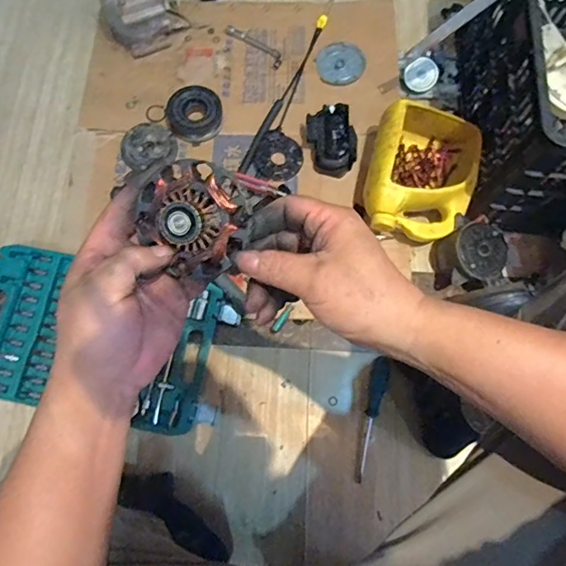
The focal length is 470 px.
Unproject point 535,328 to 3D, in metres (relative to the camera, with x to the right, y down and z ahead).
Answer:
(0.162, 0.029, 0.299)

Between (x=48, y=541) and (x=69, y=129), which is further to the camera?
(x=69, y=129)

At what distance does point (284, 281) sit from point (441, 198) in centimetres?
57.7

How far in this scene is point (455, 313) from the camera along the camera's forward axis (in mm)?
288

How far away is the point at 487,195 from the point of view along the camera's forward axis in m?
0.810

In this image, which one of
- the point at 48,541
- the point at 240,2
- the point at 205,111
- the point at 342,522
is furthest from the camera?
the point at 240,2

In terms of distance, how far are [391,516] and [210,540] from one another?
0.279m

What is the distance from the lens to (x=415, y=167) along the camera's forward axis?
86.4 cm

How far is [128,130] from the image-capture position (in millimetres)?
918

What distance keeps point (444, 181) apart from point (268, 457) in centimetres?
58.8

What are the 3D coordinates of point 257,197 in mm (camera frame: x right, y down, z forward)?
(-47, -161, 878)

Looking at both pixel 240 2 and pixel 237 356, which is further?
pixel 240 2

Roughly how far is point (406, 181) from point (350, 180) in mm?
106

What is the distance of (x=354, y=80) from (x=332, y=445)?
71.3 centimetres

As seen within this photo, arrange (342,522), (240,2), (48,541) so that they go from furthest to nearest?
(240,2) > (342,522) > (48,541)

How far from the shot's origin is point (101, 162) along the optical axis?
0.903 meters

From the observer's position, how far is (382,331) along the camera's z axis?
0.287 m

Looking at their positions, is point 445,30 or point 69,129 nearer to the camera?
point 445,30

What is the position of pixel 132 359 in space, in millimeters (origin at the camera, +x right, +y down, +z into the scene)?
(-96, 49, 297)

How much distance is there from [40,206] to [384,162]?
0.641 meters

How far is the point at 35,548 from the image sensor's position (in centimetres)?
25.6

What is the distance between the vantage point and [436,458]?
0.738 meters

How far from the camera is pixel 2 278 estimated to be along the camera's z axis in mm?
809
